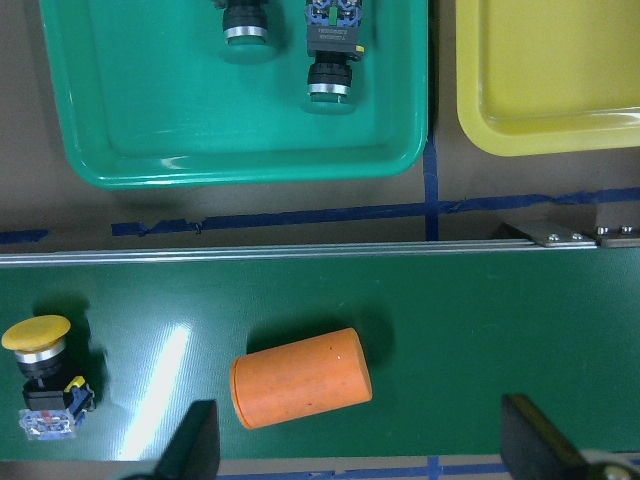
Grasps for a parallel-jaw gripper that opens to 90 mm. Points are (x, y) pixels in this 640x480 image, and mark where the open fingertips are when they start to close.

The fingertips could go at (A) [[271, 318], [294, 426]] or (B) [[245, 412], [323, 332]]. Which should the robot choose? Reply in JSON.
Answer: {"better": "A", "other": "finger_hits_object"}

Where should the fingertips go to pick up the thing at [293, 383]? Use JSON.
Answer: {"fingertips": [[279, 316], [311, 422]]}

